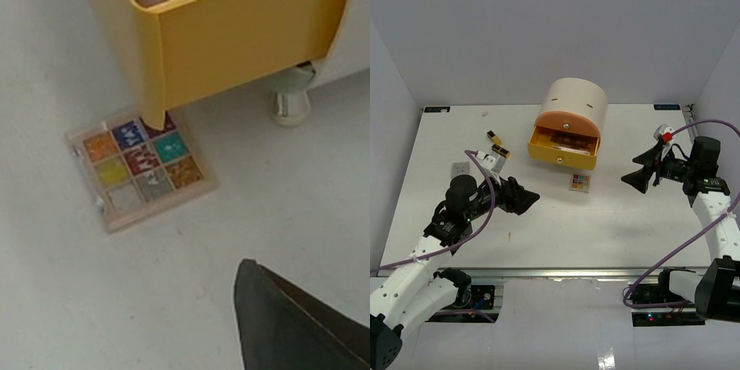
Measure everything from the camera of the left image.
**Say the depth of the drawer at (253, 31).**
It's 0.268 metres away.

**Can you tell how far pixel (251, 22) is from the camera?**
Somewhere near 0.262 metres.

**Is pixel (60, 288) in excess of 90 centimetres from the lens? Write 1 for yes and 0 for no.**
0

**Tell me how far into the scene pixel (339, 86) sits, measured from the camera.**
It's roughly 0.421 metres from the lens.

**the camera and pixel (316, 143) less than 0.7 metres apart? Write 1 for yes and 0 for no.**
1

